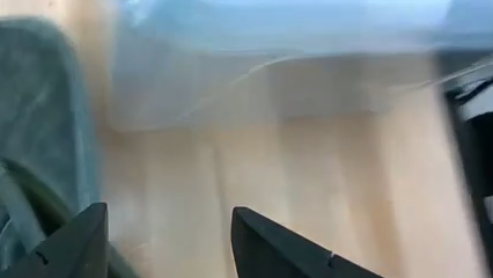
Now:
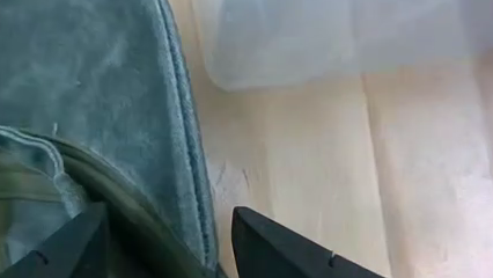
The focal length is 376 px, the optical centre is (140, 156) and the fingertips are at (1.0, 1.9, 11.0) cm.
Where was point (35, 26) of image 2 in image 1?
out of view
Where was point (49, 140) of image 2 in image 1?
out of view
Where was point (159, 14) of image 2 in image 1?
[74, 75]
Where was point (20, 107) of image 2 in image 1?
out of view
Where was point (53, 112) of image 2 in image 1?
out of view
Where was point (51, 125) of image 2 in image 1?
out of view
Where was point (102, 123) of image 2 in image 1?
[31, 143]
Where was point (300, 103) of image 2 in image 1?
[170, 143]
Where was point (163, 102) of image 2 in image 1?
[74, 132]
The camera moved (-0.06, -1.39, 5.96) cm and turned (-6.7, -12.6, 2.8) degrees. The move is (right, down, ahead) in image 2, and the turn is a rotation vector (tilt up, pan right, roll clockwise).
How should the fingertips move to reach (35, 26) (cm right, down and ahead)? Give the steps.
In image 1: out of view, so can't triangulate
Estimated depth ≈ 14.6 cm
Right of the camera = (x − centre x) × depth / focal length = (35 − 140) × 14.6 / 376 = -4.1 cm
Down from the camera = (y − centre y) × depth / focal length = (26 − 156) × 14.6 / 376 = -5.0 cm
From the fingertips = (right, down, depth) − fingertips = (-4.1, -5.0, 14.6) − (1.0, 1.9, 11.0) = (-5.1, -6.9, 3.6) cm
Is that point where the fingertips would close? no
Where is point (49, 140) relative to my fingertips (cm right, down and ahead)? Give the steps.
In image 1: out of view, so can't triangulate
Estimated depth ≈ 13.0 cm
Right of the camera = (x − centre x) × depth / focal length = (49 − 140) × 13.0 / 376 = -3.1 cm
Down from the camera = (y − centre y) × depth / focal length = (140 − 156) × 13.0 / 376 = -0.6 cm
From the fingertips = (right, down, depth) − fingertips = (-3.1, -0.6, 13.0) − (1.0, 1.9, 11.0) = (-4.1, -2.5, 2.0) cm
Is that point where the fingertips would close? no
